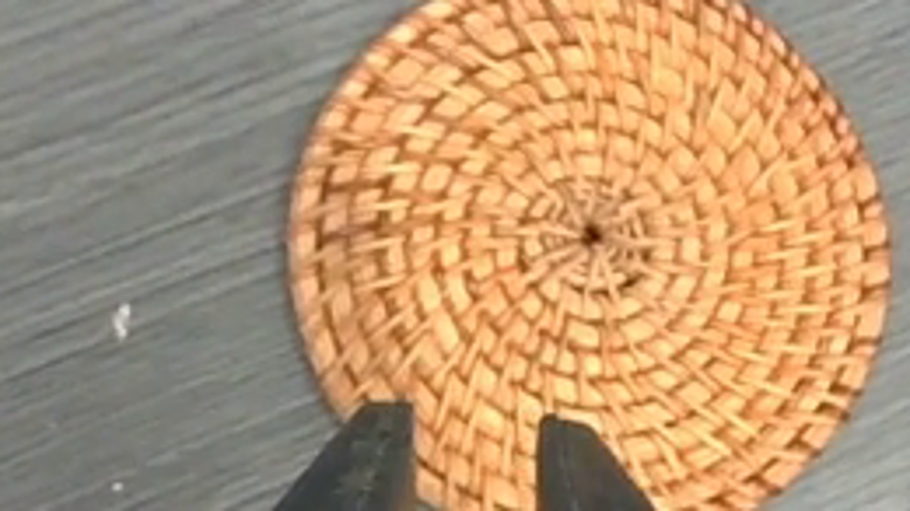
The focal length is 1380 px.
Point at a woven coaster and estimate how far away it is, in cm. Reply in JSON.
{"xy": [582, 201], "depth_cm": 24.2}
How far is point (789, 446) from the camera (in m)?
0.241
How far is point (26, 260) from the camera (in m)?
0.235
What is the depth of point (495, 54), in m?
0.244
